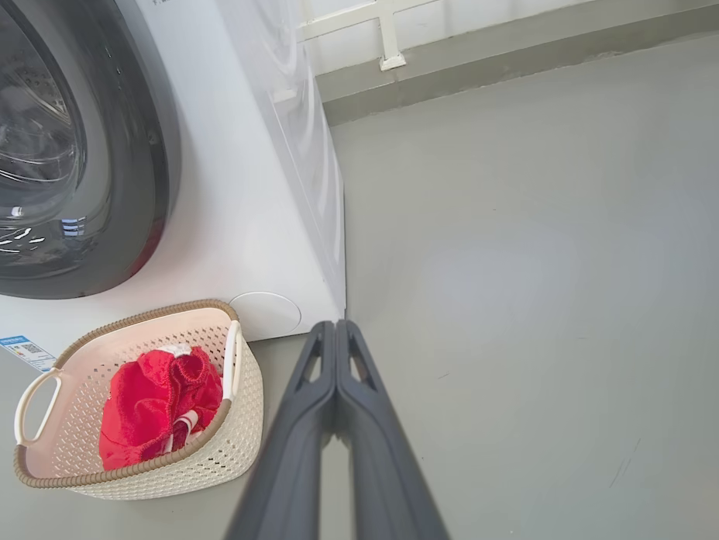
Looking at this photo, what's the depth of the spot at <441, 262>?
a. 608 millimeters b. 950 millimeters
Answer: a.
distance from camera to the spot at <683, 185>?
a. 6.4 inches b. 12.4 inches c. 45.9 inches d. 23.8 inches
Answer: d.
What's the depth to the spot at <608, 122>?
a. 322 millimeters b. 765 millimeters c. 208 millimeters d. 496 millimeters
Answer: b.
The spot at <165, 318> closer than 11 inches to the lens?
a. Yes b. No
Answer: b.
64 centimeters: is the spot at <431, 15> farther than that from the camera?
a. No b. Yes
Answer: b.
